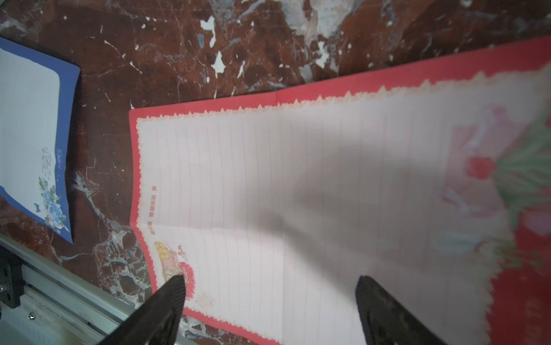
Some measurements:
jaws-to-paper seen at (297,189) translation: Right by 1.6 cm, up by 2.5 cm and forward by 4.2 cm.
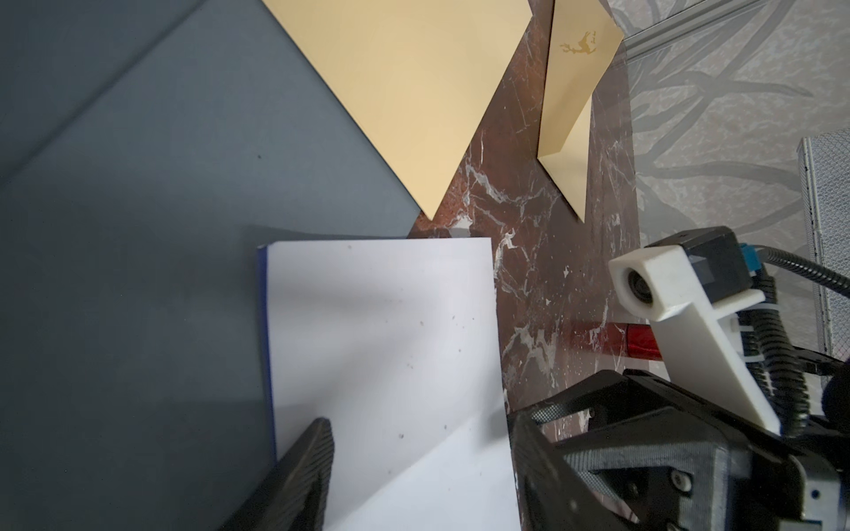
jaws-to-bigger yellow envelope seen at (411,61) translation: Left by 0.5 cm, up by 10.4 cm and forward by 9.9 cm.
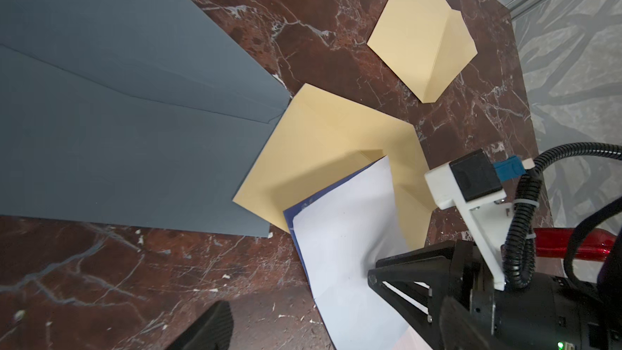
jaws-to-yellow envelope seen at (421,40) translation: Right by 12.9 cm, up by 10.0 cm and forward by 34.8 cm.
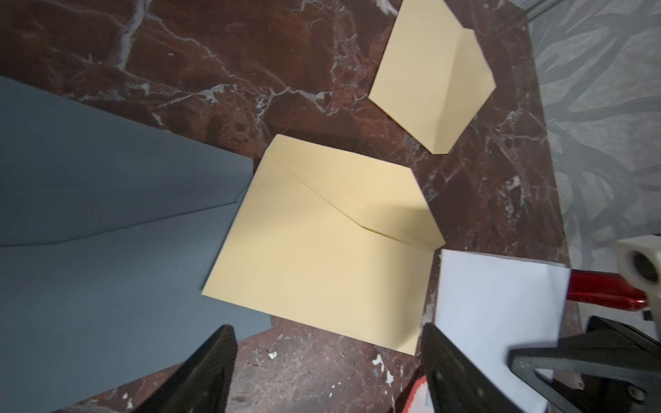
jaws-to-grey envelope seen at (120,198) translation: Left by 12.8 cm, up by 2.7 cm and forward by 6.7 cm.
